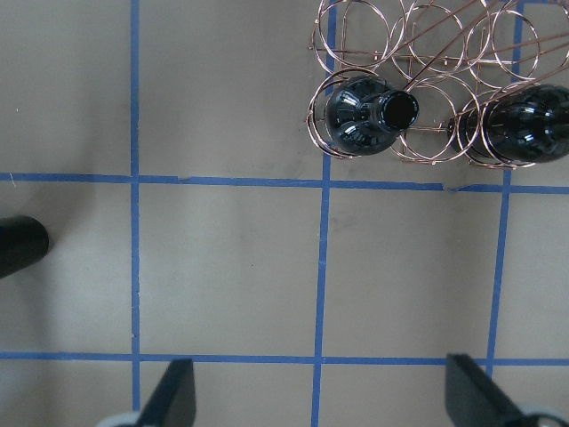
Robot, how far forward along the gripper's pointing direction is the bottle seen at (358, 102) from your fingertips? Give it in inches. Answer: 7.9 in.
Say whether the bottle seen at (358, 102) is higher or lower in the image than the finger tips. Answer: Higher.
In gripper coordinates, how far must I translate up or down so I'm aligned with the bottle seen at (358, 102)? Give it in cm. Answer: 13.4 cm up.
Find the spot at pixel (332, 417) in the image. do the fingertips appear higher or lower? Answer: Higher.
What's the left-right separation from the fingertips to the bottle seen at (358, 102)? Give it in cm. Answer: 4.8 cm right.
